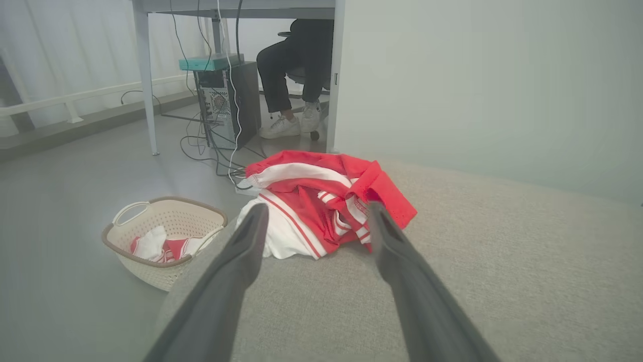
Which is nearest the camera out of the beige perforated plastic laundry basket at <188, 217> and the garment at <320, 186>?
The garment.
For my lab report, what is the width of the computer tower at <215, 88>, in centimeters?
36.3 cm.
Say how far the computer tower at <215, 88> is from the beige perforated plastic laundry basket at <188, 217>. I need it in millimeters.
721 mm.
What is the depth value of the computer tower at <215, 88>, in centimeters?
121.1 cm.
